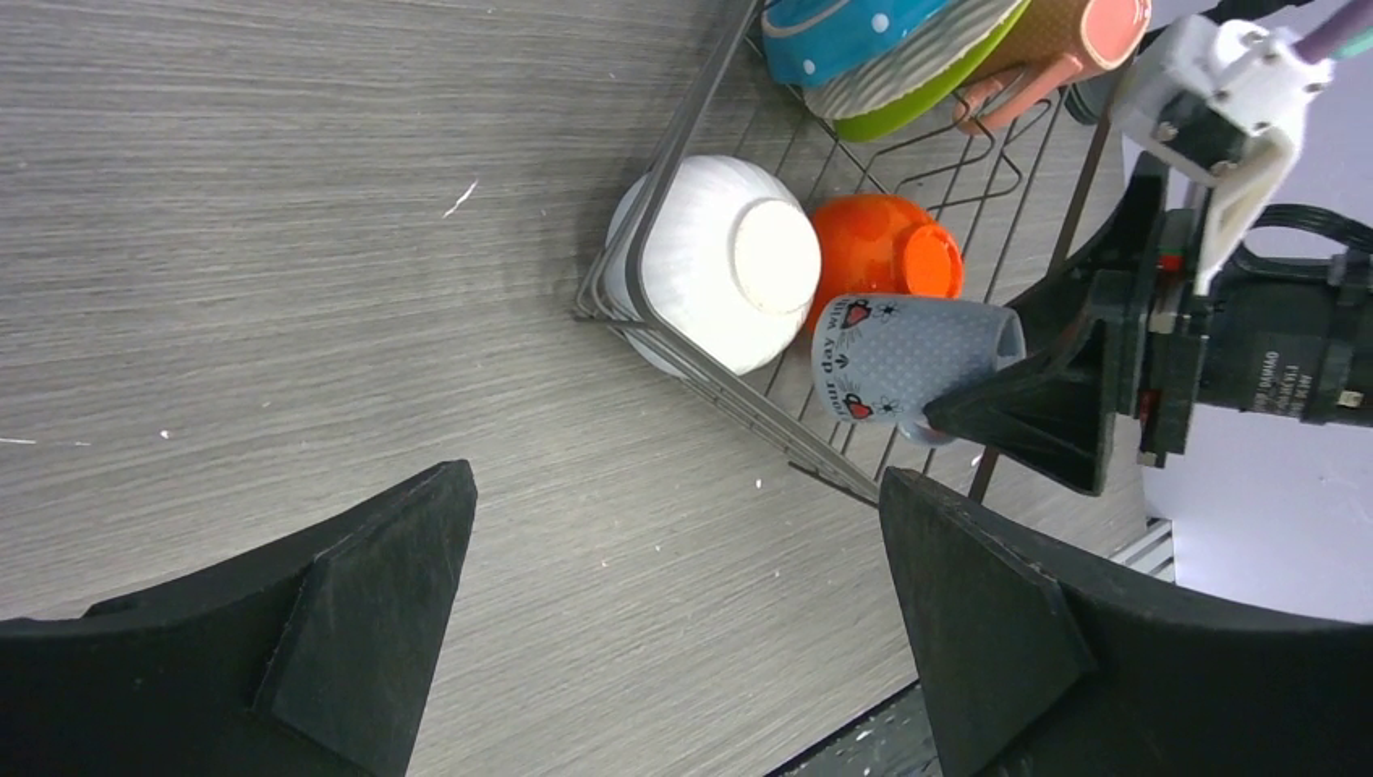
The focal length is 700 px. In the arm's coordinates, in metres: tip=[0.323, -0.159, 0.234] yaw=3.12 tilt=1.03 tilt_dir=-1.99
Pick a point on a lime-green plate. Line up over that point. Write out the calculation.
Lime-green plate: at (879, 122)
Spot straight below the gripper: (424, 442)
Error right in the image ≈ 0.222 m
Error up in the image ≈ 0.178 m
Image right, in the arm's axes = (cos(yaw), sin(yaw)) = (cos(3.12), sin(3.12)) = (-1.000, 0.022)
Image up, in the arm's axes = (-sin(yaw), cos(yaw)) = (-0.022, -1.000)
Move = error right × image right + error up × image up = 0.222 × (-1.000, 0.022) + 0.178 × (-0.022, -1.000) = (-0.226, -0.173) m
Goal = tip + move = (0.323, -0.159) + (-0.226, -0.173) = (0.097, -0.332) m
Length of the move = √((-0.226)² + (-0.173)²) = 0.285 m
Lined up before moving (within 0.02 m)? 0.285 ≥ 0.02, so no
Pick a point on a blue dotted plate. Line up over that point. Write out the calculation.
Blue dotted plate: at (821, 33)
Spot straight below the gripper: (424, 442)
Error right in the image ≈ 0.154 m
Error up in the image ≈ 0.197 m
Image right, in the arm's axes = (cos(yaw), sin(yaw)) = (cos(3.12), sin(3.12)) = (-1.000, 0.022)
Image up, in the arm's axes = (-sin(yaw), cos(yaw)) = (-0.022, -1.000)
Move = error right × image right + error up × image up = 0.154 × (-1.000, 0.022) + 0.197 × (-0.022, -1.000) = (-0.158, -0.194) m
Goal = tip + move = (0.323, -0.159) + (-0.158, -0.194) = (0.165, -0.353) m
Length of the move = √((-0.158)² + (-0.194)²) = 0.250 m
Lined up before moving (within 0.02 m)? 0.250 ≥ 0.02, so no
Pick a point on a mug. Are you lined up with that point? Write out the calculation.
Mug: at (902, 348)
Spot straight below the gripper: (424, 442)
Error right in the image ≈ 0.187 m
Error up in the image ≈ 0.046 m
Image right, in the arm's axes = (cos(yaw), sin(yaw)) = (cos(3.12), sin(3.12)) = (-1.000, 0.022)
Image up, in the arm's axes = (-sin(yaw), cos(yaw)) = (-0.022, -1.000)
Move = error right × image right + error up × image up = 0.187 × (-1.000, 0.022) + 0.046 × (-0.022, -1.000) = (-0.188, -0.042) m
Goal = tip + move = (0.323, -0.159) + (-0.188, -0.042) = (0.135, -0.201) m
Length of the move = √((-0.188)² + (-0.042)²) = 0.193 m
Lined up (within 0.02 m)? 0.193 ≥ 0.02, so no
